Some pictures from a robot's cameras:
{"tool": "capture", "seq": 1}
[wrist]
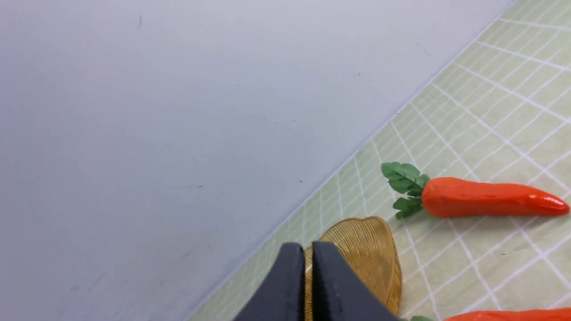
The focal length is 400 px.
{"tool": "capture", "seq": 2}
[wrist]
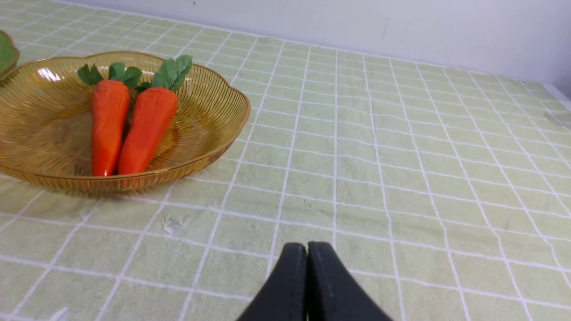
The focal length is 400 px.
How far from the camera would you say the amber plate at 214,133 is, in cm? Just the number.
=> 42.5
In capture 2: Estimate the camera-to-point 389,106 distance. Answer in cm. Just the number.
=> 56.1
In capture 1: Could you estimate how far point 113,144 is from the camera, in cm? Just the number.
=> 78.5
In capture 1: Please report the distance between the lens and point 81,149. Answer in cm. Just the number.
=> 78.8
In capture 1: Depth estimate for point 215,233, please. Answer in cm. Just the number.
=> 88.3
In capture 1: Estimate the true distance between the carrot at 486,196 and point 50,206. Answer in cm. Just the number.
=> 83.7
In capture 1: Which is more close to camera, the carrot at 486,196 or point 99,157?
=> carrot at 486,196
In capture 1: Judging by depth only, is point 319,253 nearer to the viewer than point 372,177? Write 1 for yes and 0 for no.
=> 1
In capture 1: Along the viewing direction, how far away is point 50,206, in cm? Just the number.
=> 84.7
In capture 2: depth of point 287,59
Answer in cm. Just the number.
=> 65.7
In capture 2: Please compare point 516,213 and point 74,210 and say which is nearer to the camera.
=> point 74,210
